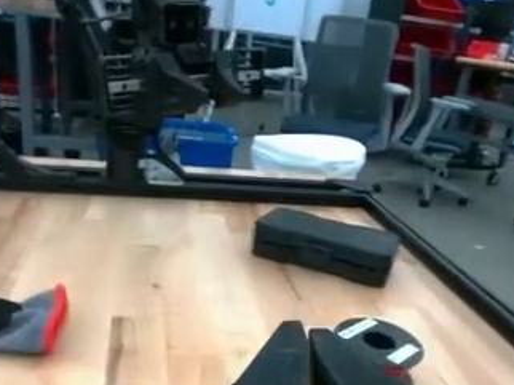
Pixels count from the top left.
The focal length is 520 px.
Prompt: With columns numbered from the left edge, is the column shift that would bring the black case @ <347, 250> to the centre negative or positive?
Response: negative

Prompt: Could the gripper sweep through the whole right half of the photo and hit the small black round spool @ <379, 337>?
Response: yes

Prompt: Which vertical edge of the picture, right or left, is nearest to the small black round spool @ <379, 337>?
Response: right

